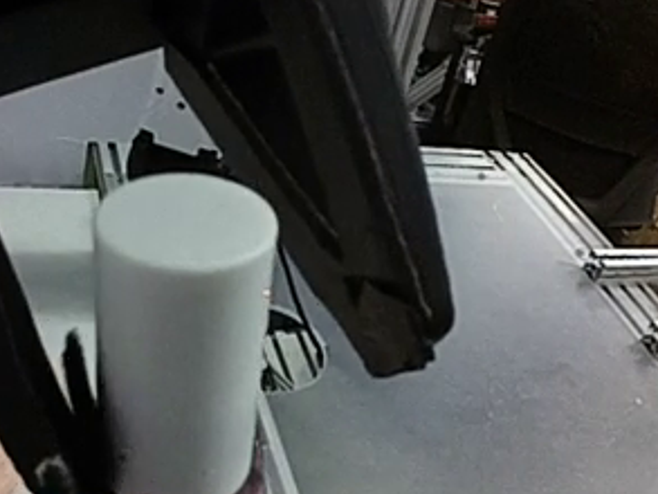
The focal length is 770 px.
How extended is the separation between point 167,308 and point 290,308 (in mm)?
590

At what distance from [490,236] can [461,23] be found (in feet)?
4.113

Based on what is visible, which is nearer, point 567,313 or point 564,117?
point 567,313

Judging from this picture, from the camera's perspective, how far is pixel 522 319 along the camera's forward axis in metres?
0.732

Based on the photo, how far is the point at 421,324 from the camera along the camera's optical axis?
88 mm

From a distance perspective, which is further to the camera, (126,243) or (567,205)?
(567,205)

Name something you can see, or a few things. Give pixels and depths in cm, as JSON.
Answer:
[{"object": "pale cap", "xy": [185, 331], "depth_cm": 6.2}]

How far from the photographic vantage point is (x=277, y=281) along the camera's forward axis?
0.670 m

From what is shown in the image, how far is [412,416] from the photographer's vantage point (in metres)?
0.588

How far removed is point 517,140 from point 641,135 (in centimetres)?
28.4

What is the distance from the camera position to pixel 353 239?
93mm

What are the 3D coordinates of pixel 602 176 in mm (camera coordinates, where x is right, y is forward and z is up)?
(621, 1654, 147)

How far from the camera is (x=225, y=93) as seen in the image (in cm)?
11.8

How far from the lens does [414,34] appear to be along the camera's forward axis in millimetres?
789

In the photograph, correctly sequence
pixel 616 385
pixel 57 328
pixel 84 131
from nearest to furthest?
1. pixel 57 328
2. pixel 616 385
3. pixel 84 131

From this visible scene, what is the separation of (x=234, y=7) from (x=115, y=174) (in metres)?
0.670

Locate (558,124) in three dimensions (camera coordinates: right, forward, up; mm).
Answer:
(516, 1650, 261)

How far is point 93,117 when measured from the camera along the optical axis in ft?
2.390
